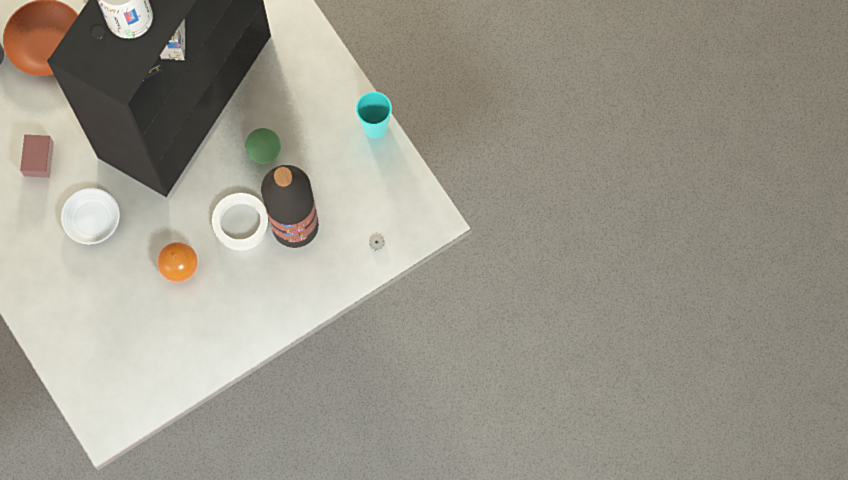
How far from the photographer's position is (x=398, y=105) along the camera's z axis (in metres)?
4.599

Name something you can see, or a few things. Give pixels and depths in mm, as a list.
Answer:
- cup [374, 113]: 3920 mm

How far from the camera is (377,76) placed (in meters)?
4.617

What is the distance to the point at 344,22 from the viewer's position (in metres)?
4.652

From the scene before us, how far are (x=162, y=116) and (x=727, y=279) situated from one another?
4.513 feet

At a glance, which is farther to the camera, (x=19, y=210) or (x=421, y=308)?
(x=421, y=308)

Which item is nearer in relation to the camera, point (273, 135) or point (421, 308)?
point (273, 135)

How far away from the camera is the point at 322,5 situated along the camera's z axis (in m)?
4.663

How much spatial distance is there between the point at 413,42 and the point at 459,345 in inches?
27.36

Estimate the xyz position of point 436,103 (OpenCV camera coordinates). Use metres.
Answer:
(0.027, -0.300, 4.599)

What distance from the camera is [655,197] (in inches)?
178.64

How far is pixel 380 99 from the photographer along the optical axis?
3856 millimetres

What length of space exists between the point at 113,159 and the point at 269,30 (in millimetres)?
386

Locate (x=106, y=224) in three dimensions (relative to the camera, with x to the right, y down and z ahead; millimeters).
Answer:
(-589, -29, 3878)

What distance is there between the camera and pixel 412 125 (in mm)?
4586

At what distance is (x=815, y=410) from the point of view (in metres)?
4.410

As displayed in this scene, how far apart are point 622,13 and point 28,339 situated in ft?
5.199
